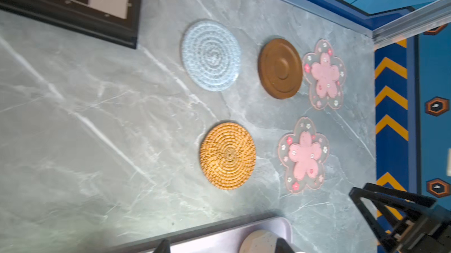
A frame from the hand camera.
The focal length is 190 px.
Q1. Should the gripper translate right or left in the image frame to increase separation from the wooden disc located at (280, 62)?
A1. left

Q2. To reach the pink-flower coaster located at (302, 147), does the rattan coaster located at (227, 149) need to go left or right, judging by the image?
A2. right

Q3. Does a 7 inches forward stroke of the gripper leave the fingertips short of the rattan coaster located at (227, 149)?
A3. yes

